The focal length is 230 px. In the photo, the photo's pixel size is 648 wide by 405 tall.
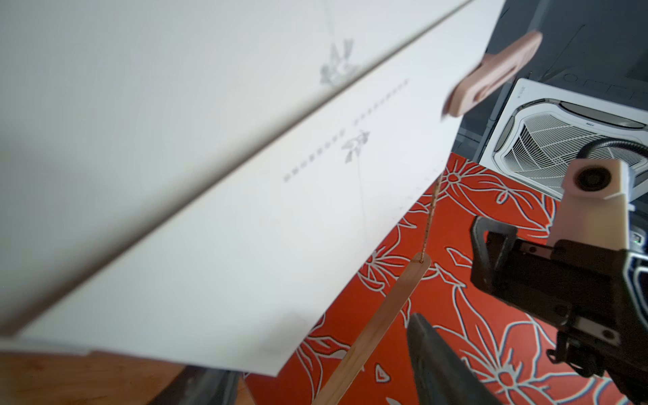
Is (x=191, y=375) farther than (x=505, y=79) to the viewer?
No

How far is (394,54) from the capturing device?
0.197ft

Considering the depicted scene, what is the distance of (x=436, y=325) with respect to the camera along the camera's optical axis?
60.4cm

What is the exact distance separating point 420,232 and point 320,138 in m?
0.743

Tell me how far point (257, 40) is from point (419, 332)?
9.2 centimetres

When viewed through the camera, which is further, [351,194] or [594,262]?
[594,262]

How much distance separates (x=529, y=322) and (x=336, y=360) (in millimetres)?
495

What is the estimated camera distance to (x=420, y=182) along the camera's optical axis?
5.33 inches

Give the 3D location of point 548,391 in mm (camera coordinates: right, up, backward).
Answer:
(485, -403, -498)

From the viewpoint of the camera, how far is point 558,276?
202 millimetres

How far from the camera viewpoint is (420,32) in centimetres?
6.4

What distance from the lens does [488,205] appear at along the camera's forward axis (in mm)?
710

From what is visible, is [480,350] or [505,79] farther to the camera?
[480,350]

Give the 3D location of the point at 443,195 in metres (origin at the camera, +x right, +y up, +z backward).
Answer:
(0.388, 0.002, -0.761)

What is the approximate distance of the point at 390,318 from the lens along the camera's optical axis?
344 mm

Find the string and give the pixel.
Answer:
(429, 224)

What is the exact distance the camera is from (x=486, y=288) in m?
0.217

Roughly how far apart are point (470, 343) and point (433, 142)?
66.1 cm
